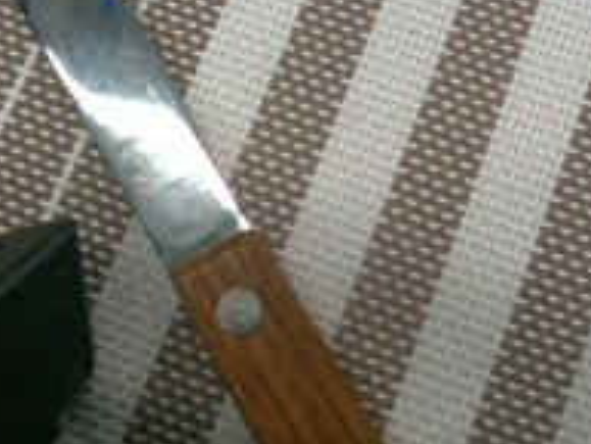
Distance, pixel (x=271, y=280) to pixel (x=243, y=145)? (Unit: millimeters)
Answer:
27 millimeters.
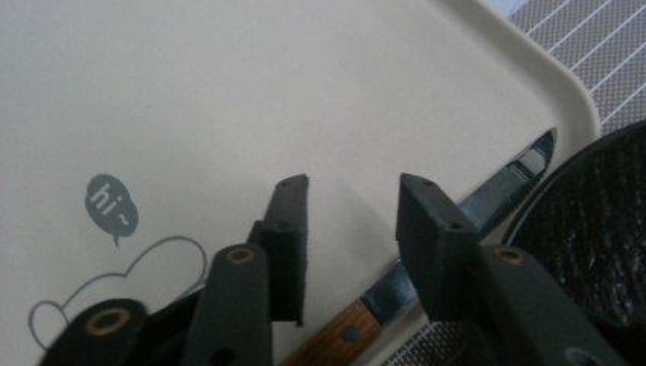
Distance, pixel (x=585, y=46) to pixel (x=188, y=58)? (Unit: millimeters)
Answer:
187 millimeters.
